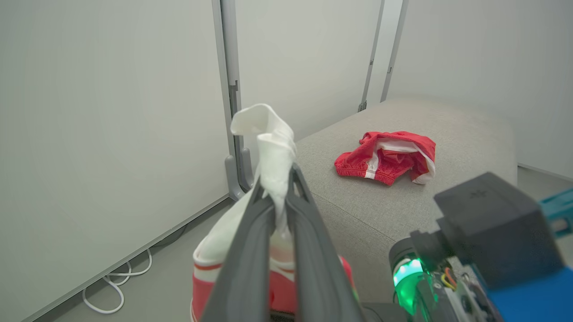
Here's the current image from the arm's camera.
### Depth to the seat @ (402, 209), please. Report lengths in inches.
Roughly 16.5 in.

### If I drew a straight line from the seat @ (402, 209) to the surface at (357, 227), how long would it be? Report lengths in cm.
Roughly 9.4 cm.

